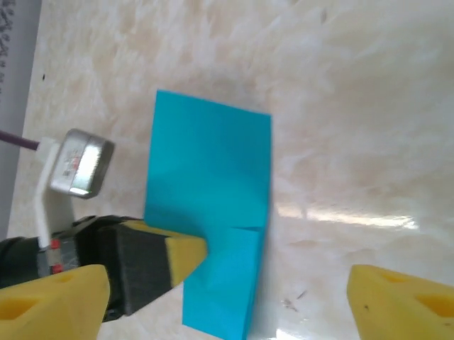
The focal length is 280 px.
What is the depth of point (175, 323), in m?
0.267
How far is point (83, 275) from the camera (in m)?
0.081
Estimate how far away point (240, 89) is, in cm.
25.7
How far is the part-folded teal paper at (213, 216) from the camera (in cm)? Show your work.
Actual size ~ 9.5 cm
Edges: (145, 210), (266, 221)
Size in the image = sqrt((266 - 145)**2 + (221 - 210)**2) = 121 px
Depth = focal length * actual size / size in the image = 280 * 9.5 / 121 = 22.0 cm
